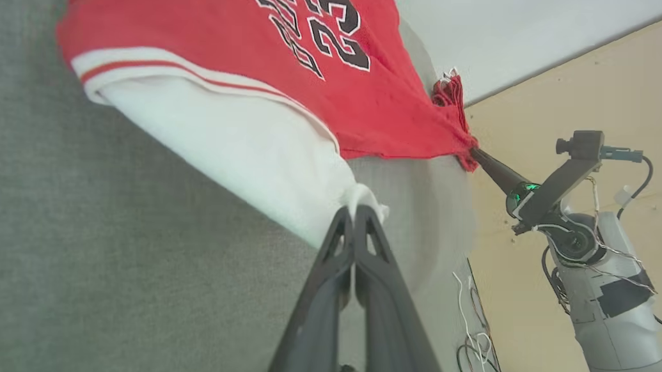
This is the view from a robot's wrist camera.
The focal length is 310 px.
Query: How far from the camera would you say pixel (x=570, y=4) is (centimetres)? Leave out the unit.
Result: 88.7
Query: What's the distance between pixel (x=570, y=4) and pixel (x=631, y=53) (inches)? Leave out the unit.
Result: 11.2
